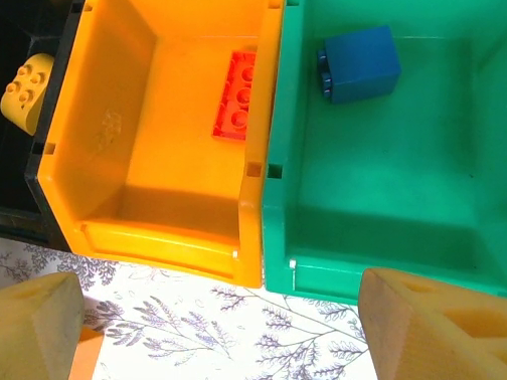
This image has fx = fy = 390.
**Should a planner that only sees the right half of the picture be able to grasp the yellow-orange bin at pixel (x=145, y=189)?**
No

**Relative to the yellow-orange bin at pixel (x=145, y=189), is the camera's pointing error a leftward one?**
No

